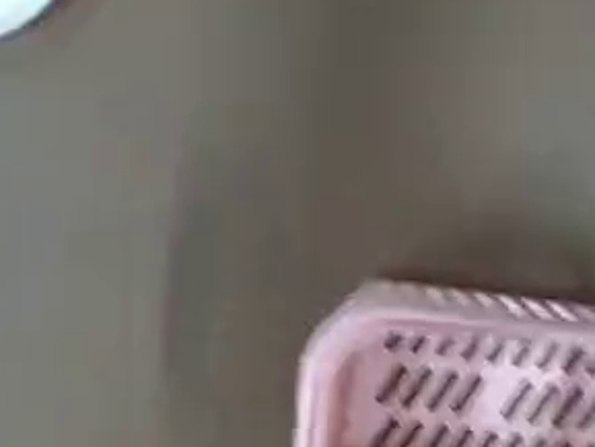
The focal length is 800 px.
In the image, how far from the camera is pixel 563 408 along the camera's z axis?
1.867ft

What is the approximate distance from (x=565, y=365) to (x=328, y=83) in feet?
0.85

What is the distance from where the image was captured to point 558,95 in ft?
1.73

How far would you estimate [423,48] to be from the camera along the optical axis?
20.76 inches

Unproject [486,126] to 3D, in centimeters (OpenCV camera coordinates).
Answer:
(12.6, -6.5, 53.4)

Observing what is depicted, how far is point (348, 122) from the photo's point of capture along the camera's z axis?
1.767 ft

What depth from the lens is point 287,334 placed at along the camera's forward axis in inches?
22.31

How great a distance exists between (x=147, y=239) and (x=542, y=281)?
27.6 cm

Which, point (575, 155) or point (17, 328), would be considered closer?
point (575, 155)

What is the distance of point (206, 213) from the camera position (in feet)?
1.82

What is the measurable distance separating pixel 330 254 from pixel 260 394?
0.379ft

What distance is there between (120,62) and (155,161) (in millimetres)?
70

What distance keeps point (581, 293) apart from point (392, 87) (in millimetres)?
194

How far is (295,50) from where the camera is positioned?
53.2cm

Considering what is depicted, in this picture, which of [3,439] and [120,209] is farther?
[3,439]

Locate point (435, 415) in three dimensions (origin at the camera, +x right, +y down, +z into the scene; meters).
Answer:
(0.099, 0.138, 0.573)

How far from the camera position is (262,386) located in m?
0.57

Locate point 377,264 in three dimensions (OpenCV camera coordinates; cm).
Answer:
(5.6, 2.9, 55.4)

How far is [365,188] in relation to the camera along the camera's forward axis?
545 mm

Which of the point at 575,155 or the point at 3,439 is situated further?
the point at 3,439

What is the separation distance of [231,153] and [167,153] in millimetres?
44
